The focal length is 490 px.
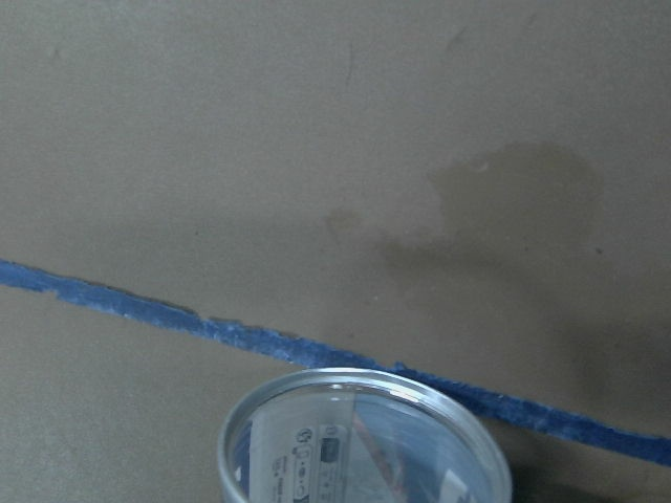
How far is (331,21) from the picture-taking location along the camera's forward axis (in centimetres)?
13.9

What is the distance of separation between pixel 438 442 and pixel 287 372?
5.5cm

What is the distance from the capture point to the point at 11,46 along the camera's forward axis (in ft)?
0.512

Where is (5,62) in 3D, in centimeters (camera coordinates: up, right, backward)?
(6.3, -10.8, -15.8)

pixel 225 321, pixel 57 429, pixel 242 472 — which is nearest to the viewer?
pixel 242 472

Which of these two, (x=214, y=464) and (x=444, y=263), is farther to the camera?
(x=214, y=464)

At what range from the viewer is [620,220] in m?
0.141

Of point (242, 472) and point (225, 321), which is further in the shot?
point (225, 321)

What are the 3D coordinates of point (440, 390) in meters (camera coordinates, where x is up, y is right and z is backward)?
(-0.045, 0.035, -0.162)

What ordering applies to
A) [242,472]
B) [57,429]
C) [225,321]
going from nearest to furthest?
[242,472] < [225,321] < [57,429]

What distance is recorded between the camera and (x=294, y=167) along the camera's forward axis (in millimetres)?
152

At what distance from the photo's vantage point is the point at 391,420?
15.3 cm

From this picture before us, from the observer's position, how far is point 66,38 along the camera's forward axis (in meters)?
0.152

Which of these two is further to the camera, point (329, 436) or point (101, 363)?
point (101, 363)

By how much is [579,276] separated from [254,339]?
0.106m

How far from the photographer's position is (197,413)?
180mm

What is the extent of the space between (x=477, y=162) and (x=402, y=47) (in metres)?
0.039

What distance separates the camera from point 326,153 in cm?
14.9

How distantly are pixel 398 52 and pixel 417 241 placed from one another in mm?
55

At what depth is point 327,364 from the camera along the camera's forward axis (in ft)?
0.546

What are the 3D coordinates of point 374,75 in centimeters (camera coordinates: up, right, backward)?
(5.2, 1.1, -14.1)

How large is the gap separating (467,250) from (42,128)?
0.473 feet

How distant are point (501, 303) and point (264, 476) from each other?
0.089 m
